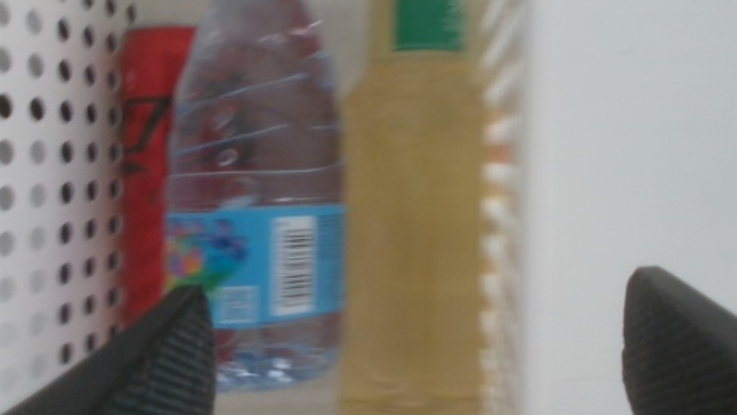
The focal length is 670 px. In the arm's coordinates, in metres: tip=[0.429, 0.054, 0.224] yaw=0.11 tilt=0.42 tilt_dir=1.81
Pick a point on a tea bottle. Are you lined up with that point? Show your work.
Tea bottle: pixel (411, 202)
Going straight down, the gripper lands at: (438, 258)
Error right in the image ≈ -0.010 m
Error up in the image ≈ 0.021 m
Image right, in the arm's axes = (cos(yaw), sin(yaw)) = (cos(0.11), sin(0.11)) = (0.994, 0.110)
Image up, in the arm's axes = (-sin(yaw), cos(yaw)) = (-0.110, 0.994)
Move = error right × image right + error up × image up = -0.010 × (0.994, 0.110) + 0.021 × (-0.110, 0.994) = (-0.012, 0.020) m
New position = tip + move = (0.429, 0.054) + (-0.012, 0.020) = (0.417, 0.074) m
Distance to move = √((-0.012)² + 0.020²) = 0.023 m
Lined up (within 0.02 m)? 0.023 ≥ 0.02, so no
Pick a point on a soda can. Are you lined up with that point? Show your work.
Soda can: pixel (151, 170)
Going straight down, the gripper lands at: (438, 258)
Error right in the image ≈ -0.121 m
Error up in the image ≈ 0.037 m
Image right, in the arm's axes = (cos(yaw), sin(yaw)) = (cos(0.11), sin(0.11)) = (0.994, 0.110)
Image up, in the arm's axes = (-sin(yaw), cos(yaw)) = (-0.110, 0.994)
Move = error right × image right + error up × image up = -0.121 × (0.994, 0.110) + 0.037 × (-0.110, 0.994) = (-0.124, 0.023) m
New position = tip + move = (0.429, 0.054) + (-0.124, 0.023) = (0.305, 0.077) m
Distance to move = √((-0.124)² + 0.023²) = 0.126 m
Lined up (within 0.02 m)? 0.126 ≥ 0.02, so no
